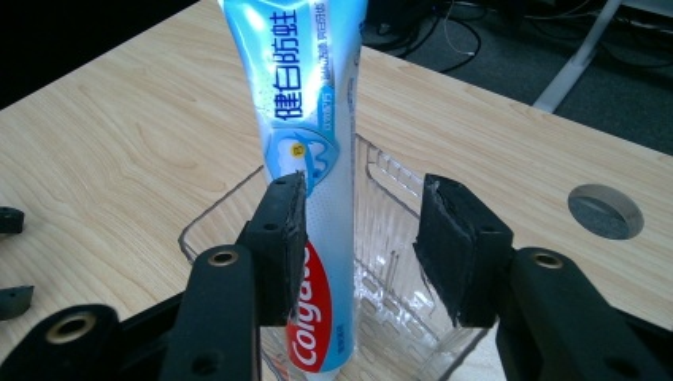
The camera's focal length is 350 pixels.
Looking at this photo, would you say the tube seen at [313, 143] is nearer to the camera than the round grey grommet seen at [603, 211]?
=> Yep.
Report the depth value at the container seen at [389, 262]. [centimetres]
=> 20.5 cm from the camera.
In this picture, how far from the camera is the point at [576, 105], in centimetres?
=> Its depth is about 125.1 cm.
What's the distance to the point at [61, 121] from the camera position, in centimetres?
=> Depth: 36.2 cm.
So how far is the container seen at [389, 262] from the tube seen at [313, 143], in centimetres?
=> It comes to 10.4 cm.
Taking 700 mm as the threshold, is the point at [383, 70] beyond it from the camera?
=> Nope.
